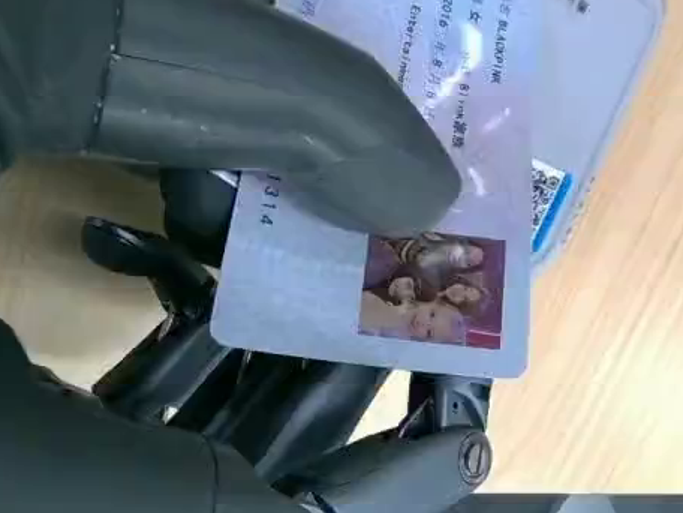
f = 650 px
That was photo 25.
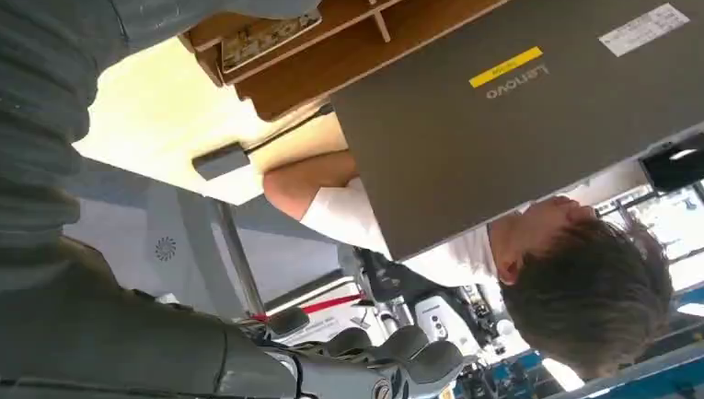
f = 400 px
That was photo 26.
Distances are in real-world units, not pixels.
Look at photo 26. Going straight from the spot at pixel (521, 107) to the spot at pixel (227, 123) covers 347 millimetres.
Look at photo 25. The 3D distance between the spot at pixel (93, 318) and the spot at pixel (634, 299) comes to 185 millimetres.
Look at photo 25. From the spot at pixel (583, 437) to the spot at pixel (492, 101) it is 177 millimetres.
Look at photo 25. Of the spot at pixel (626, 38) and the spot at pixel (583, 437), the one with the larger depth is the spot at pixel (583, 437).
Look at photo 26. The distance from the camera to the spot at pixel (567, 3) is 410 millimetres.
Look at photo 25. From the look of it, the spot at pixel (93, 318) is 183 millimetres from the camera.
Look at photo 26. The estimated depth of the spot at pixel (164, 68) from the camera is 380 millimetres.
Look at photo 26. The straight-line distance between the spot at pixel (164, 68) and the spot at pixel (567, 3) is 411 millimetres.
